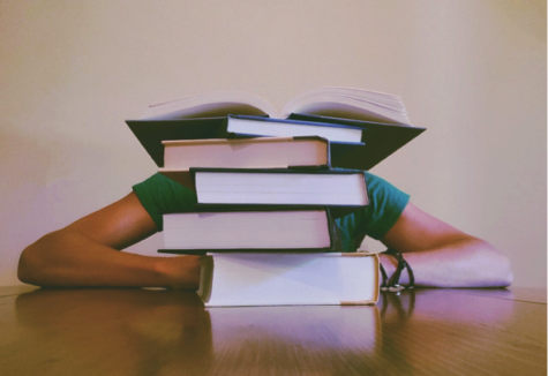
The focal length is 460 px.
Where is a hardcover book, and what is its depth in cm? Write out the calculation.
Position in the image: (301, 111)
Opposite edges: (128, 120), (423, 129)
Size in pixels = sqrt((423 - 128)**2 + (129 - 120)**2) = 295 px
Real size ~ 31.0 cm
Depth = focal length * real size / size in pixels = 460 * 31.0 / 295 = 48.3 cm
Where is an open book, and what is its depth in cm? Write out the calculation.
Position in the image: (297, 104)
Opposite edges: (147, 108), (403, 104)
Size in pixels = sqrt((403 - 147)**2 + (108 - 104)**2) = 256 px
Real size ~ 26.3 cm
Depth = focal length * real size / size in pixels = 460 * 26.3 / 256 = 47.3 cm
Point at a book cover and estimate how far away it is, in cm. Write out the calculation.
Position in the image: (290, 278)
Opposite edges: (200, 280), (377, 278)
Size in pixels = sqrt((377 - 200)**2 + (280 - 278)**2) = 177 px
Real size ~ 17.5 cm
Depth = focal length * real size / size in pixels = 460 * 17.5 / 177 = 45.5 cm
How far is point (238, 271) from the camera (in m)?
0.448
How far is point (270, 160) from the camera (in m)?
0.466
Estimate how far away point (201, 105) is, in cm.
46.5
